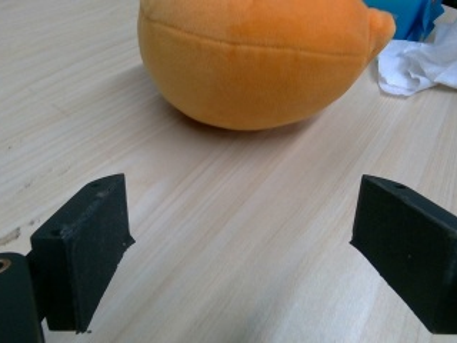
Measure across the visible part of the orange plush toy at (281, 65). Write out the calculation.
Real size ≈ 12.8 cm
Opposite edges: (144, 65), (366, 65)
Size in the image = 366 - 144 = 222 px
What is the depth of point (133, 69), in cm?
25.6
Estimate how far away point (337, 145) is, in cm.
22.5
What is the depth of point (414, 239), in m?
0.074
